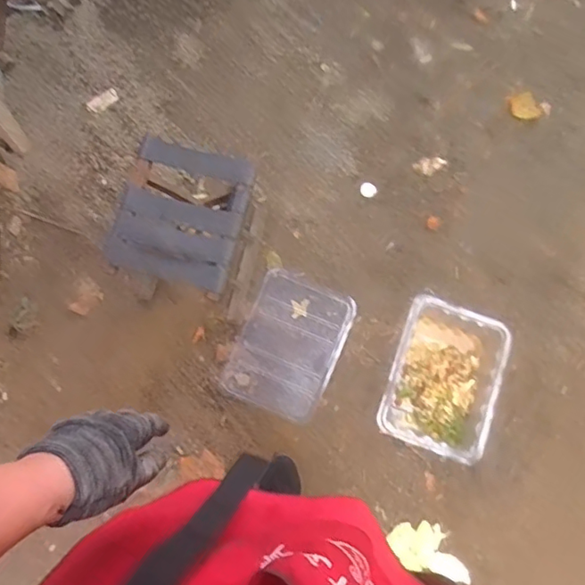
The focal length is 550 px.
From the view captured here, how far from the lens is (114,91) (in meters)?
1.454

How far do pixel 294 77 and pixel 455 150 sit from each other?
472 mm

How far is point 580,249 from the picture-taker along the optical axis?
1.384 meters

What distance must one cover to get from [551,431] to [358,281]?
0.575m

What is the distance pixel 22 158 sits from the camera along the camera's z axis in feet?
4.662

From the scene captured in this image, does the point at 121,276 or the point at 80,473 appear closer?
the point at 80,473

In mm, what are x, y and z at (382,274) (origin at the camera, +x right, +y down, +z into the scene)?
(225, -46, 1379)

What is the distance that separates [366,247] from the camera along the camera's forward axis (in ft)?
4.546

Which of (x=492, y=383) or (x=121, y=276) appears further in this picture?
(x=121, y=276)

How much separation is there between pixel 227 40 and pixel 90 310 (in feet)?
2.655

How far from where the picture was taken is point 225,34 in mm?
1489

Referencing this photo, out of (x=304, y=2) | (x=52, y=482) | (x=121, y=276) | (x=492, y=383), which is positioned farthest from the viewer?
(x=304, y=2)

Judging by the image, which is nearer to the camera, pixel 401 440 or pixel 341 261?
pixel 401 440

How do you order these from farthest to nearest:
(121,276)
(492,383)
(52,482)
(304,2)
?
(304,2)
(121,276)
(492,383)
(52,482)

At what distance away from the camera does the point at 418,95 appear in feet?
4.817

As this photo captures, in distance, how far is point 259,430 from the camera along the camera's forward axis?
1289mm

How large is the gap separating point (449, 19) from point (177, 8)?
0.746 metres

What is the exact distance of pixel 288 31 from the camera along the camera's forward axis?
1.501m

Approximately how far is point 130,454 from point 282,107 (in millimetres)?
1194

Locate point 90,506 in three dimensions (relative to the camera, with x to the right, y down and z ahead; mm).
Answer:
(-151, 159, 409)

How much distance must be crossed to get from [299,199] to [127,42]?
643 mm

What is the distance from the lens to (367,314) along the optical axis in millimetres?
1348

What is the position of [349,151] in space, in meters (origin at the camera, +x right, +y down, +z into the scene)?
(0.149, -0.372, 1.442)
